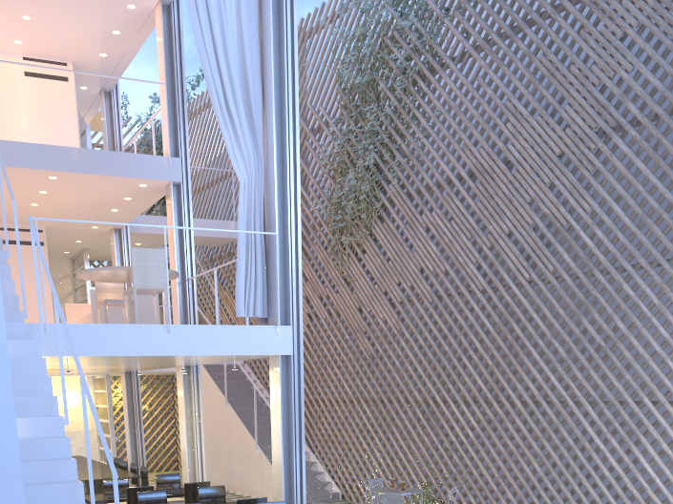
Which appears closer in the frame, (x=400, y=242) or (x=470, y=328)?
(x=470, y=328)

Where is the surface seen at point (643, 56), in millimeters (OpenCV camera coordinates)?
(2146, -1225, 6733)

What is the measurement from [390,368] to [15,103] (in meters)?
3.81

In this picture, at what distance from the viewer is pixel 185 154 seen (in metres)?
6.72

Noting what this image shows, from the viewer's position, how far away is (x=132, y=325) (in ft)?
14.5

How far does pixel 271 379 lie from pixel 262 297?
0.47 metres

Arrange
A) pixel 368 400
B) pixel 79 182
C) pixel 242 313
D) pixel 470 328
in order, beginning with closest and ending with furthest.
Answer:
pixel 242 313
pixel 470 328
pixel 79 182
pixel 368 400

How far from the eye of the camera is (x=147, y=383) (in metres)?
10.2

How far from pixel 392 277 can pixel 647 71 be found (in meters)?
2.33

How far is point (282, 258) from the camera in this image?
4.97 m

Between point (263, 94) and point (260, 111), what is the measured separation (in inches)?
3.7

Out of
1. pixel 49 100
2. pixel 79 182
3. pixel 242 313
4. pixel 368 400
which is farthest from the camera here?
pixel 49 100

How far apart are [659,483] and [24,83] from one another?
5.95m

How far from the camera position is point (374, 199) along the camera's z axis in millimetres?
7093

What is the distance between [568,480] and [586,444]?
0.27 meters

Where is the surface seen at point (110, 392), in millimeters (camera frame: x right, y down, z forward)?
(-2581, 1465, 9098)

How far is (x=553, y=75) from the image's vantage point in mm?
5786

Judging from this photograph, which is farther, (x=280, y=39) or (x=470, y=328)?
(x=470, y=328)

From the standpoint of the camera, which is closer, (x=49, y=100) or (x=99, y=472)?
(x=99, y=472)

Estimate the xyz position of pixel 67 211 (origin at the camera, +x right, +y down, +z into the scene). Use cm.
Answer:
(-233, -34, 746)

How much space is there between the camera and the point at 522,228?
5.80 meters

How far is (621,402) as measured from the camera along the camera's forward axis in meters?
5.06

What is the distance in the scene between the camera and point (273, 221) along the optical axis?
493cm
